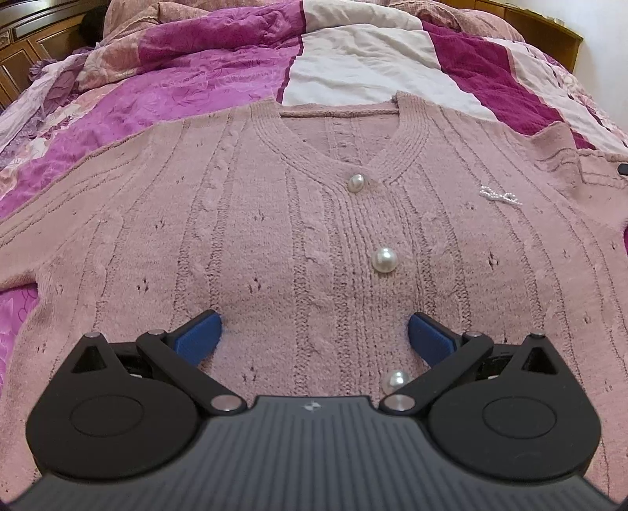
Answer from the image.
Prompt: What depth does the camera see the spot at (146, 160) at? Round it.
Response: Close to 23 cm.

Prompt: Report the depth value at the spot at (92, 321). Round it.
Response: 13 cm, roughly.

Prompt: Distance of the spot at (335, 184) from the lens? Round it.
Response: 20 cm, roughly.

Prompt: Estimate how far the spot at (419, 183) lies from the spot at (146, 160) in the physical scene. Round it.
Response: Looks like 23 cm.

